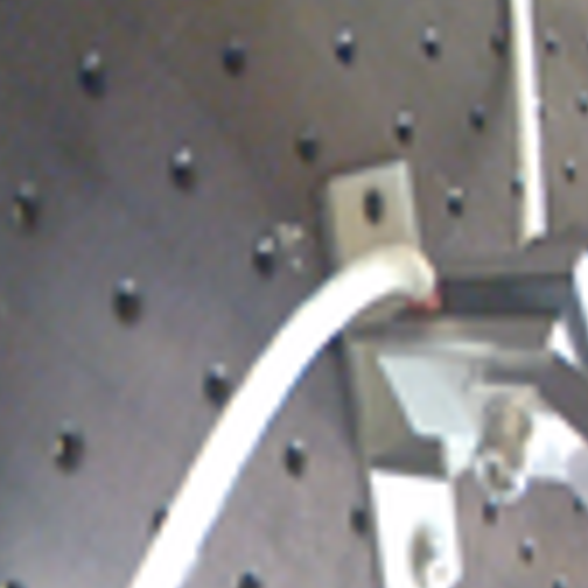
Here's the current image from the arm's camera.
The z-distance from the camera to the spot at pixel (x=94, y=171) is 142 millimetres.
The spot at pixel (x=332, y=458) has a depth from the camera of 177 millimetres.
In camera coordinates, the spot at pixel (x=248, y=122) has a depth of 166 millimetres.
The z-distance from the camera to the spot at pixel (x=360, y=563) is 182 millimetres.
From where the picture was taken, the spot at pixel (x=353, y=535) is about 181 millimetres away.
The picture puts the spot at pixel (x=59, y=297) at a depth of 136 millimetres.
